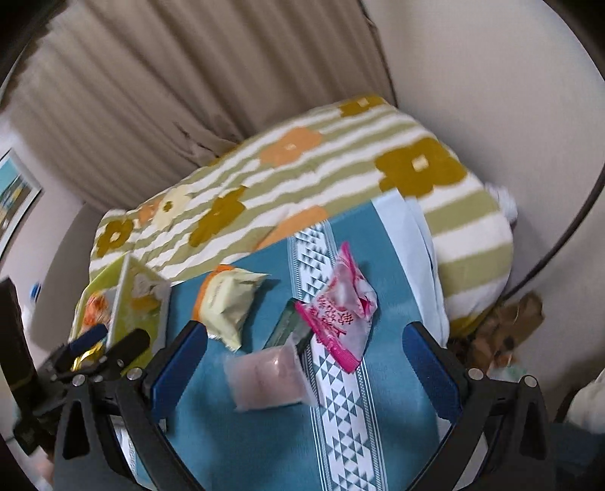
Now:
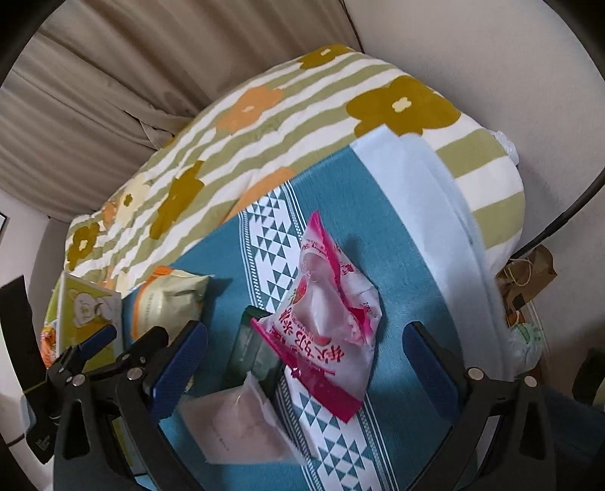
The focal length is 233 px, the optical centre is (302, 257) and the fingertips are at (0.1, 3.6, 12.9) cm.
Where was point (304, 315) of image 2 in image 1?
[333, 297]
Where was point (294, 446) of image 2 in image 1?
[311, 389]
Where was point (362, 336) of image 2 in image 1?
[364, 313]
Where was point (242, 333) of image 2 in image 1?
[285, 314]
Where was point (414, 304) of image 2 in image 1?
[400, 306]
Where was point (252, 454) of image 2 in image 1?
[279, 394]
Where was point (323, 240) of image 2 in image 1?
[349, 259]
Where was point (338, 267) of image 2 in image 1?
[355, 275]
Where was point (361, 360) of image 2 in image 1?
[362, 328]
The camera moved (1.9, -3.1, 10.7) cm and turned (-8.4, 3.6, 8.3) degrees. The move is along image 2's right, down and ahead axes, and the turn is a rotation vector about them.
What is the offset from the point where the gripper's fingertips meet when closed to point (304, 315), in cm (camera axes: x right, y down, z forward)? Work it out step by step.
Match in image 1: (333, 297)
Lens distortion: small
Without the rotation = (333, 297) rotated by (8.4, -3.6, -8.3) degrees = (321, 259)
Shift in y = 259 − 315 = -56 px
Pixels from centre = 259 − 257 = 2 px
Depth = (focal length × move down − pixels from centre × move ahead) ÷ shift = (233 × (-3.1) − 2 × 10.7) ÷ (-56) = (-722.3 − 21.4) ÷ (-56) = -743.7 ÷ (-56) = 13.3 cm
Right of the camera = (x − centre x) × depth ÷ focal length = (304 − 302) × 13.3 ÷ 233 = 0.1 cm
Down from the camera = (y − centre y) × depth ÷ focal length = (315 − 257) × 13.3 ÷ 233 = 3.3 cm
Offset = (right, down, depth) − fingertips = (0.1, 3.3, 13.3) − (0.1, 3.6, 12.9) = (0.0, -0.3, 0.4) cm
Between the fingers? yes
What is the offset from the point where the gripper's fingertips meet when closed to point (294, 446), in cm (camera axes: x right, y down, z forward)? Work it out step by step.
Match in image 1: (311, 389)
Lens distortion: too large to triangulate
Depth ≈ 12.6 cm
Right of the camera ≈ -0.6 cm
Down from the camera ≈ 13.6 cm
Offset = (right, down, depth) − fingertips = (-0.6, 13.6, 12.6) − (0.1, 3.6, 12.9) = (-0.7, 10.0, -0.3) cm
Between the fingers? no
